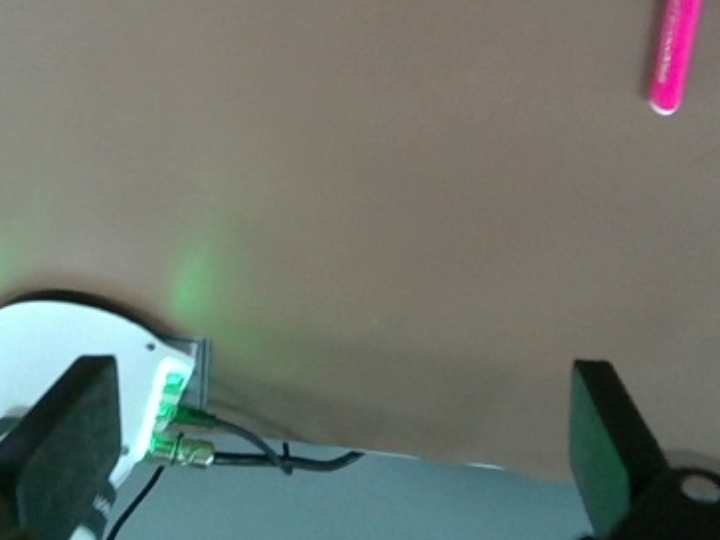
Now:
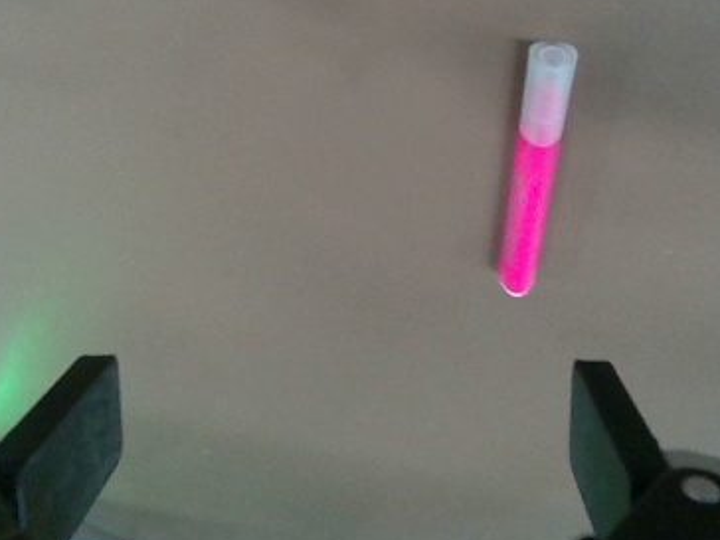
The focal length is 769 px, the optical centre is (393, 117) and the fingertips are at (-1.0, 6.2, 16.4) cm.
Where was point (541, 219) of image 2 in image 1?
[691, 34]
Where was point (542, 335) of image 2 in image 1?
[685, 156]
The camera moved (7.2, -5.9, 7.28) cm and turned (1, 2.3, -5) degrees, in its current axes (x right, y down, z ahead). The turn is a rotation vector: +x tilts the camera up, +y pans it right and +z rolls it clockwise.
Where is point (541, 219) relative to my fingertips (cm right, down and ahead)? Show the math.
Same point in image 1: (691, 34)
Lens distortion: small
Without the rotation = (691, 34) rotated by (-1, -2.3, 5) degrees = (661, 73)
Shift in y = 73 - 219 = -146 px
Pixels from centre = 73 - 117 = -44 px
Depth = (focal length * move down - pixels from centre * move ahead) / shift = (769 * (-5.9) - (-44) * 7.28) / (-146) = (-4537.1 - (-320.32)) / (-146) = -4216.78 / (-146) = 28.9 cm
Right of the camera = (x - centre x) * depth / focal length = (541 - 393) * 28.9 / 769 = 5.6 cm
Down from the camera = (y - centre y) * depth / focal length = (219 - 117) * 28.9 / 769 = 3.8 cm
From the fingertips = (right, down, depth) - fingertips = (5.6, 3.8, 28.9) - (-1.0, 6.2, 16.4) = (6.6, -2.4, 12.5) cm
If I closed now, would that point be between the fingertips? no
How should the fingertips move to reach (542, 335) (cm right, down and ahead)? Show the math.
Same point in image 1: (685, 156)
Lens distortion: small
Without the rotation = (685, 156) rotated by (-1, -2.3, 5) degrees = (646, 192)
Shift in y = 192 - 335 = -143 px
Pixels from centre = 192 - 117 = 75 px
Depth = (focal length * move down - pixels from centre * move ahead) / shift = (769 * (-5.9) - 75 * 7.28) / (-143) = (-4537.1 - 546) / (-143) = -5083.1 / (-143) = 35.5 cm
Right of the camera = (x - centre x) * depth / focal length = (542 - 393) * 35.5 / 769 = 6.9 cm
Down from the camera = (y - centre y) * depth / focal length = (335 - 117) * 35.5 / 769 = 10.1 cm
From the fingertips = (right, down, depth) - fingertips = (6.9, 10.1, 35.5) - (-1.0, 6.2, 16.4) = (7.9, 3.9, 19.1) cm
If I closed now, would that point be between the fingertips? no
